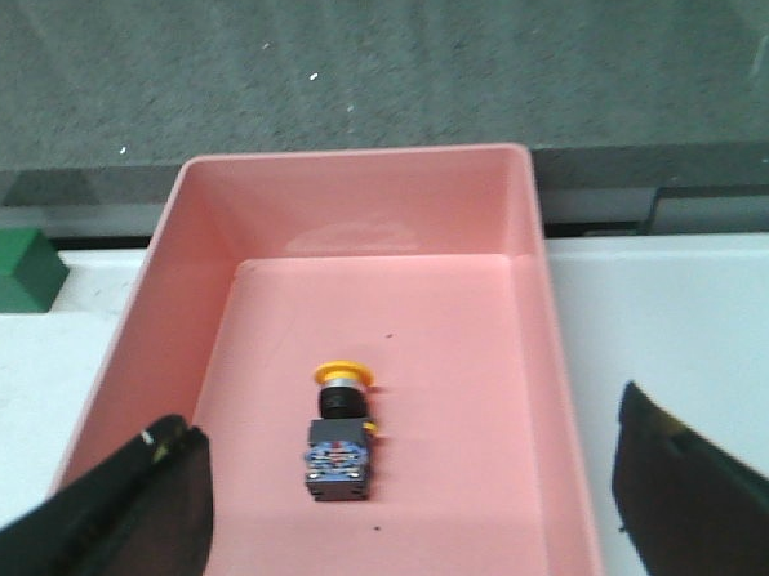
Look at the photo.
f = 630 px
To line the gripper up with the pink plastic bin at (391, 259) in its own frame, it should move 0.01 m left and 0.09 m down.
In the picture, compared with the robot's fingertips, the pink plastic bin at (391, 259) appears higher.
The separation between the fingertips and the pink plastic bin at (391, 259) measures 0.39 m.
